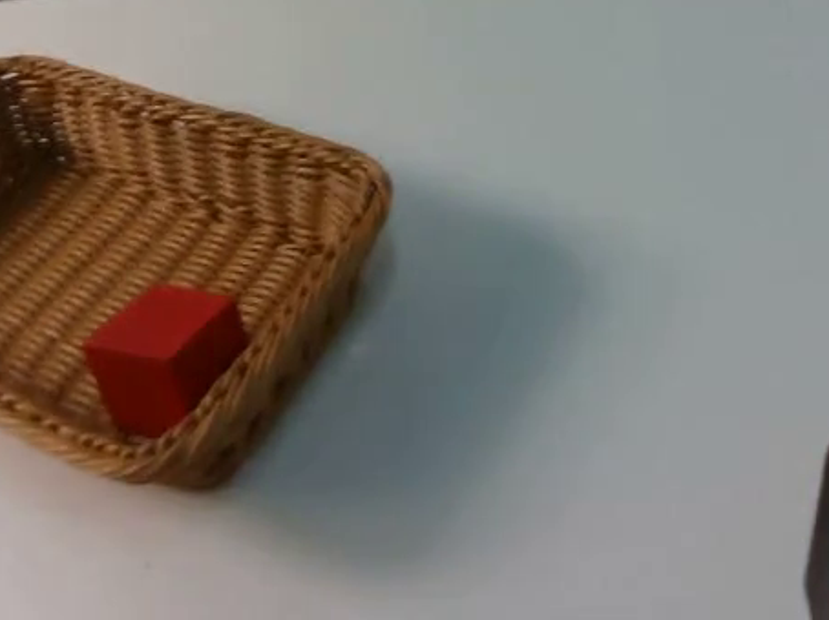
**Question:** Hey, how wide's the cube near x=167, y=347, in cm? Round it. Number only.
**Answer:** 7

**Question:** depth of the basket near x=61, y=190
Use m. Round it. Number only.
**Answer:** 0.66

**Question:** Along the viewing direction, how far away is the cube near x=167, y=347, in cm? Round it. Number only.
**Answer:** 47

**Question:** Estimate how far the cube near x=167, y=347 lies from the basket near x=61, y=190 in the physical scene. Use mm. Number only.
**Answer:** 230

